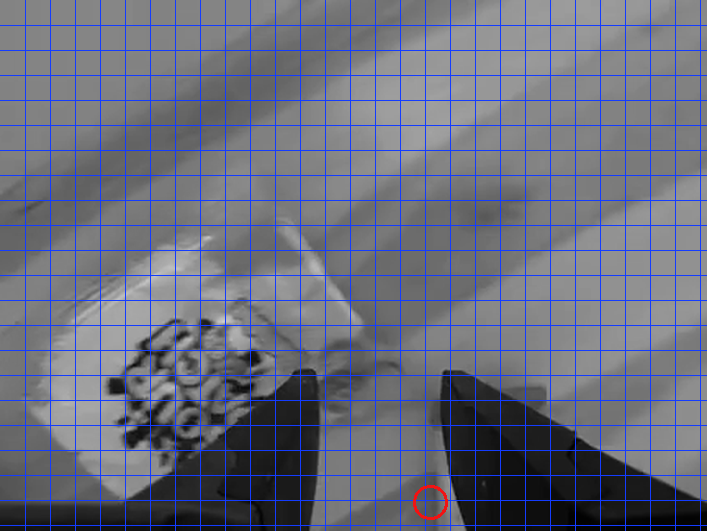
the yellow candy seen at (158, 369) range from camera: 13 cm.
